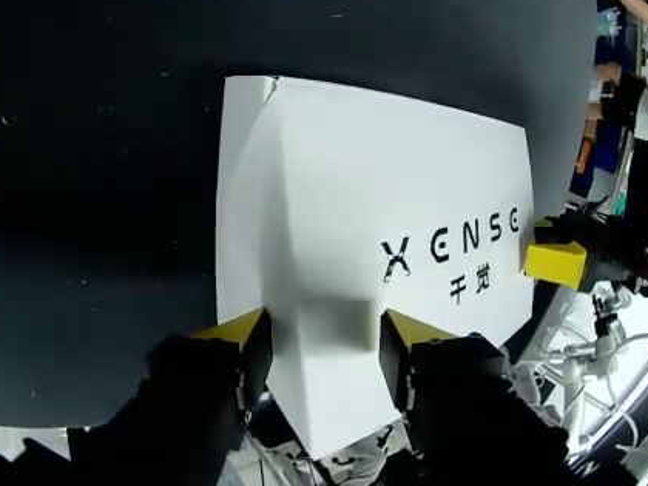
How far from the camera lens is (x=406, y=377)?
0.264 feet

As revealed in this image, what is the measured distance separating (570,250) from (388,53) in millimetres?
154

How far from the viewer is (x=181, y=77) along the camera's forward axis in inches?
4.11

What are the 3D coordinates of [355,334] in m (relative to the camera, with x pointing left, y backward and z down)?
(-0.011, -0.110, 0.032)

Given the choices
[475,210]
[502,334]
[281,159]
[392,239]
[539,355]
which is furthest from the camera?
[539,355]

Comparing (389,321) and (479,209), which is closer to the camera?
(389,321)

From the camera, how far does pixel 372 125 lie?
104mm

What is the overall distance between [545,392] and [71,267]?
7.388 ft

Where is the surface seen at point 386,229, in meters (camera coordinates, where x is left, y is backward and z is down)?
(-0.022, -0.112, -0.005)

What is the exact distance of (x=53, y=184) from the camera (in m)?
0.093

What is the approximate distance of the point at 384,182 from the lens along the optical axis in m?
0.110

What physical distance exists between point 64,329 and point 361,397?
0.140 metres

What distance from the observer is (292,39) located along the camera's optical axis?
120mm

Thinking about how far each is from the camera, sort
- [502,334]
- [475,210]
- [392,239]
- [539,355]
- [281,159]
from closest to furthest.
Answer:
1. [281,159]
2. [392,239]
3. [475,210]
4. [502,334]
5. [539,355]

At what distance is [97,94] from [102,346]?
121mm

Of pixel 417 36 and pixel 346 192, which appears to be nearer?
pixel 346 192

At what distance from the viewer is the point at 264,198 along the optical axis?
0.099 meters

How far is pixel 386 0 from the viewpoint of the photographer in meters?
0.132

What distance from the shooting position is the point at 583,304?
9.386ft

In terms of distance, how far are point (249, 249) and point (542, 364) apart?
208.2 cm

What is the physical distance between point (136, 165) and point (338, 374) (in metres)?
0.108

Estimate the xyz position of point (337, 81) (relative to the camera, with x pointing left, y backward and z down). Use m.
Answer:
(-0.006, -0.142, -0.077)
